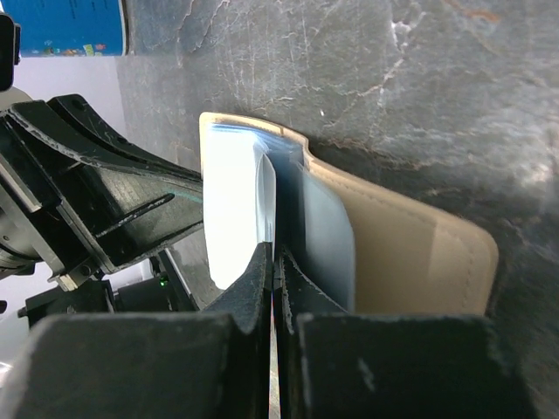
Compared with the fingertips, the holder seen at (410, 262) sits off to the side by four centimetres to the right.
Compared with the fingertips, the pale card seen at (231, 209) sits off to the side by two centimetres to the left.
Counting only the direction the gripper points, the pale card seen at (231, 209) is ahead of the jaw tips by three centimetres.
